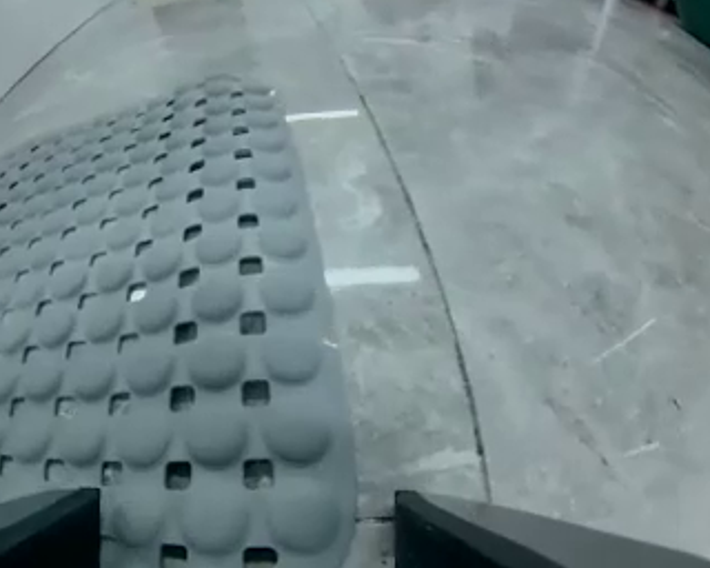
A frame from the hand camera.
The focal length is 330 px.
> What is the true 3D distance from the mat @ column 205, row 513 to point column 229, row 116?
about 234mm
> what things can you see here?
a grey bumpy mat, a marked floor, two dark gripper fingers
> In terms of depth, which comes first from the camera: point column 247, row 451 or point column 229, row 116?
point column 247, row 451
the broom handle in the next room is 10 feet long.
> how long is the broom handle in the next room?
the broom handle is 10 feet long.
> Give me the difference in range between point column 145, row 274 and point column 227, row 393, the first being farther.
about 27mm
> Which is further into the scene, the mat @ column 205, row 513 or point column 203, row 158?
point column 203, row 158
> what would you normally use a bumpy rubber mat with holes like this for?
stopping people from slipping
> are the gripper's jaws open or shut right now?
open
